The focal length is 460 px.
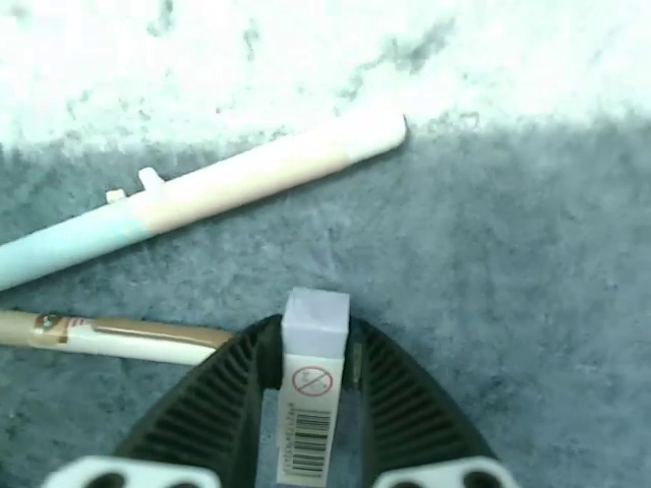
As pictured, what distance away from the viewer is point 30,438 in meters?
0.17

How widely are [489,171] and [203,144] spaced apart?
76 millimetres

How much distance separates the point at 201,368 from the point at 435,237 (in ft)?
0.23

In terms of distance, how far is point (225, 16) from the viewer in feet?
0.36

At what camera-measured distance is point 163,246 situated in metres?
0.13

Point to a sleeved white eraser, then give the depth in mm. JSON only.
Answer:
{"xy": [309, 391], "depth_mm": 122}

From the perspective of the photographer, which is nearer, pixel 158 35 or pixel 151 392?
pixel 158 35

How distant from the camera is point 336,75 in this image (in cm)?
11.3

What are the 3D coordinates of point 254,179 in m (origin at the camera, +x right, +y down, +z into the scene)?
(-0.021, -0.016, 0.115)

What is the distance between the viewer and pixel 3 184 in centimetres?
12.7

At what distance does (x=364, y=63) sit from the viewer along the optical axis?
0.367 ft

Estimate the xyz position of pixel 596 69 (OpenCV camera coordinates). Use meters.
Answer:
(0.063, -0.042, 0.111)

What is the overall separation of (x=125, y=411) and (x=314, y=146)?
117 mm

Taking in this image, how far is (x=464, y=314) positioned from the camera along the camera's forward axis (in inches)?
5.48

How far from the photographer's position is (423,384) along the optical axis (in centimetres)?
10.0

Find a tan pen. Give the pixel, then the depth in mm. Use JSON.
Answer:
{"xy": [112, 337], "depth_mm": 137}

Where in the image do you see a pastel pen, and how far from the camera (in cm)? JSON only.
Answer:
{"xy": [233, 188], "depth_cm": 11.6}

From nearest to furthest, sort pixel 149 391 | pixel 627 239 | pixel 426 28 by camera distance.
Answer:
pixel 426 28
pixel 627 239
pixel 149 391

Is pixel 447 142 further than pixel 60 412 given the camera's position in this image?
No
